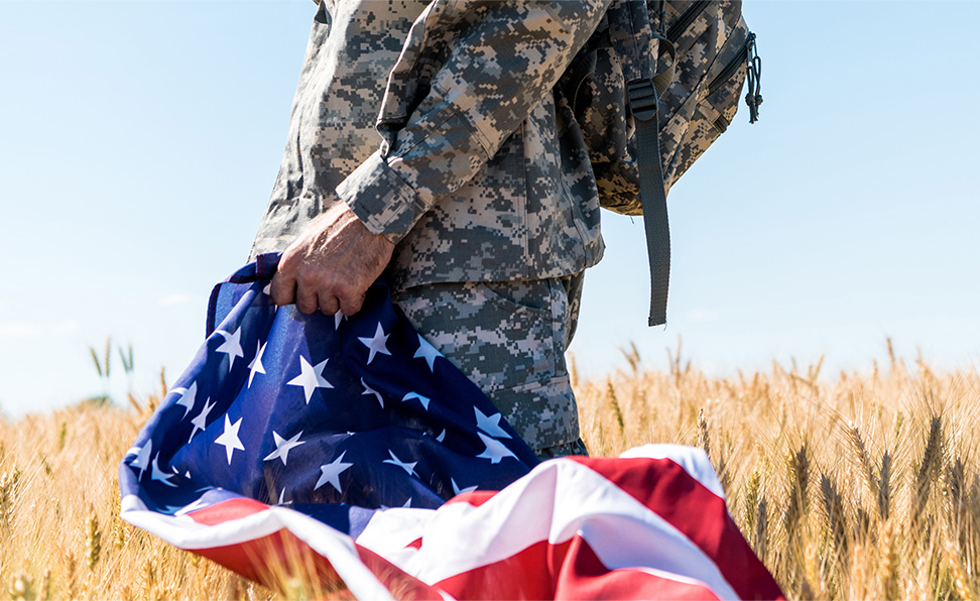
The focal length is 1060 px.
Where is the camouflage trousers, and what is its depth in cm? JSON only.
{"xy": [510, 348], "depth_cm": 103.4}
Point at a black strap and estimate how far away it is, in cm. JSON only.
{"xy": [652, 193], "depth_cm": 114.7}
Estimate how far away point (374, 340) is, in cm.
102.7
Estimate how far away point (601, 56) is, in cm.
115.3
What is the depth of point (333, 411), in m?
1.016
